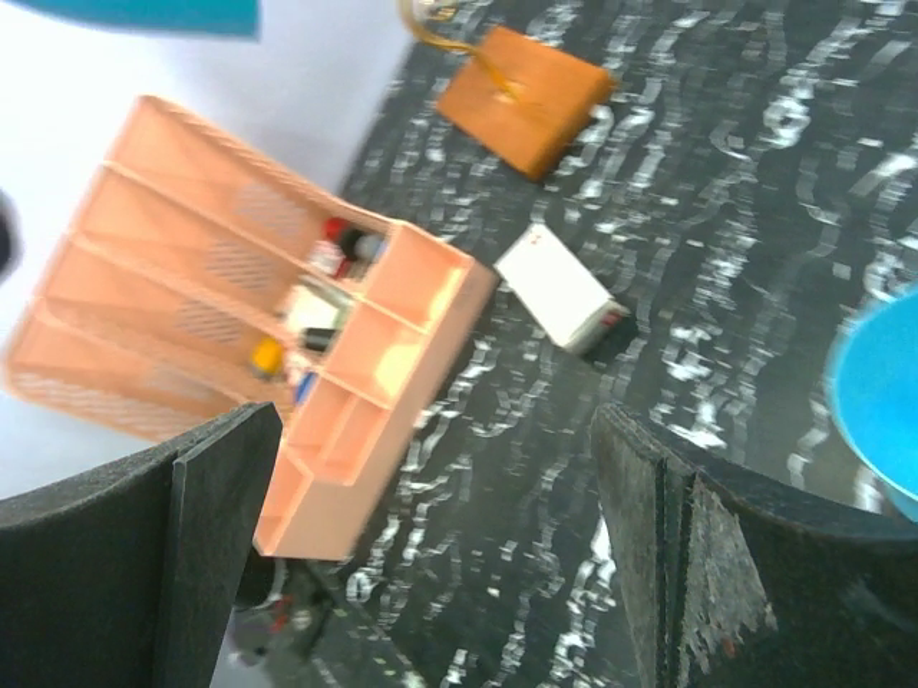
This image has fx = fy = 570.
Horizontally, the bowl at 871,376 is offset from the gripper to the right.
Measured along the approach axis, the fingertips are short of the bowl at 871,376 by 0.04 meters.
